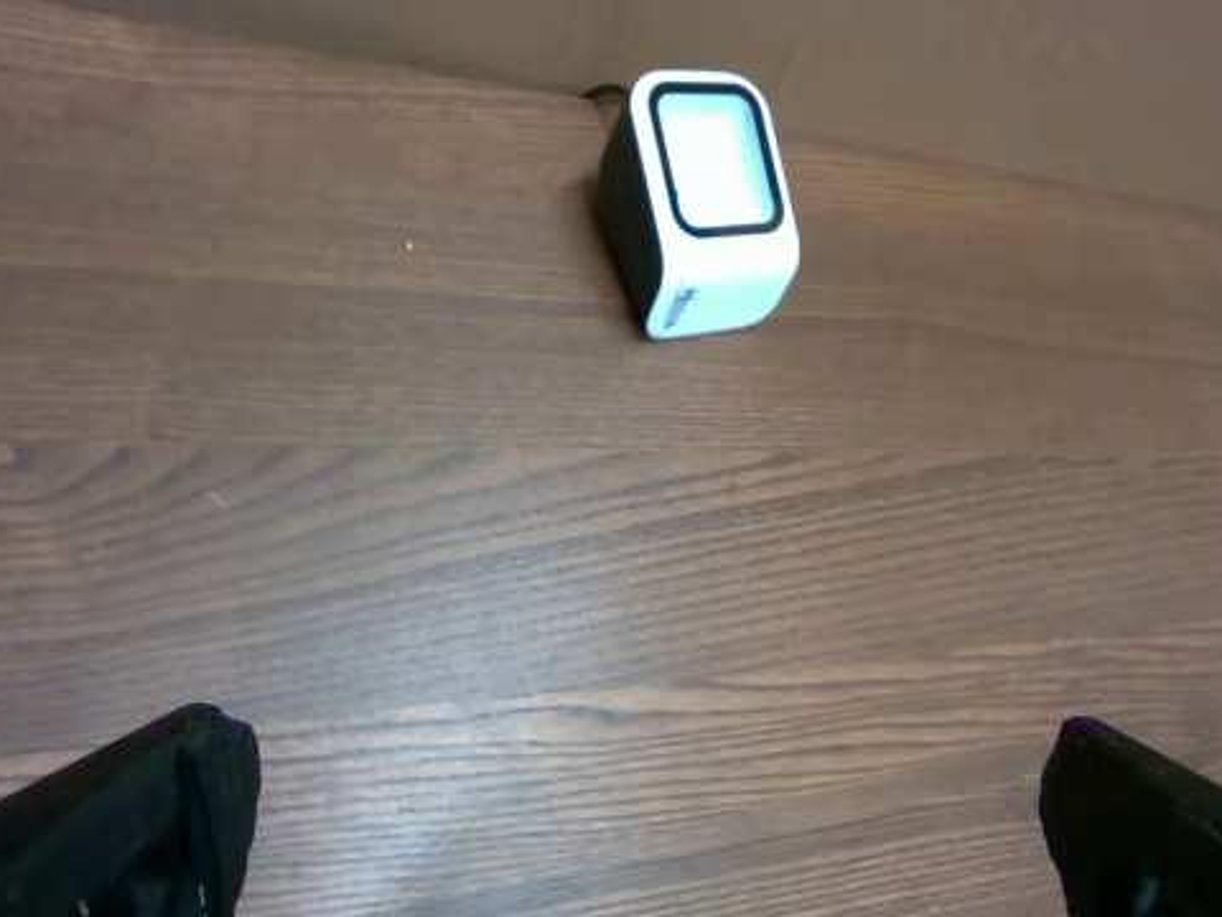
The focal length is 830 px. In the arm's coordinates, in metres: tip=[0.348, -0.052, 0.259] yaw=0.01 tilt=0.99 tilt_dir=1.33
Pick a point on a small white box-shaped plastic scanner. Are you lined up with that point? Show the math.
Small white box-shaped plastic scanner: at (698, 220)
Where the gripper would land if lowered vertically: (387, 851)
Gap right in the image ≈ 0.107 m
Gap up in the image ≈ 0.297 m
Image right, in the arm's axes = (cos(yaw), sin(yaw)) = (cos(0.01), sin(0.01)) = (1.000, 0.010)
Image up, in the arm's axes = (-sin(yaw), cos(yaw)) = (-0.010, 1.000)
Move = gap right × image right + gap up × image up = 0.107 × (1.000, 0.010) + 0.297 × (-0.010, 1.000) = (0.104, 0.298) m
Target = tip + move = (0.348, -0.052) + (0.104, 0.298) = (0.452, 0.246) m
Length of the move = √(0.104² + 0.298²) = 0.316 m
Lined up (within 0.02 m)? 0.316 ≥ 0.02, so no
